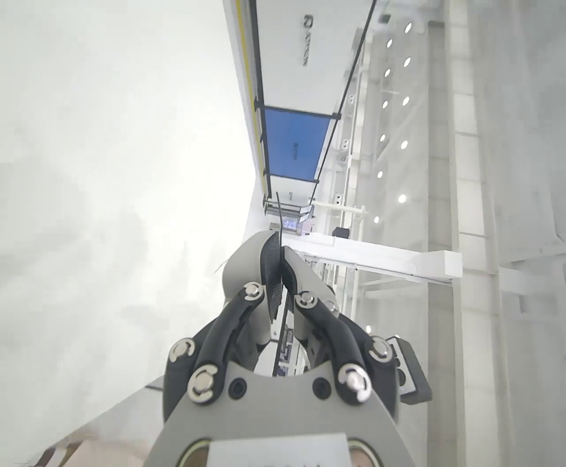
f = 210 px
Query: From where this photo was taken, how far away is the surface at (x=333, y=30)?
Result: 1.6 meters
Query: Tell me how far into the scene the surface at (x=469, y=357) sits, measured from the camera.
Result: 2.5 meters
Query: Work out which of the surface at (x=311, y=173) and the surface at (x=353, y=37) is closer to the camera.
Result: The surface at (x=353, y=37)
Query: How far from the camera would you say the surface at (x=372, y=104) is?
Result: 5.1 meters
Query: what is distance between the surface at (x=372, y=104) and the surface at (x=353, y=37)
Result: 4.3 meters
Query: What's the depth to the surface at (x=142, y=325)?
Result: 0.3 meters
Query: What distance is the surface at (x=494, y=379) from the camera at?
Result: 2.4 meters
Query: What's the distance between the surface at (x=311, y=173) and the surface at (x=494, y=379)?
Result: 3.8 meters
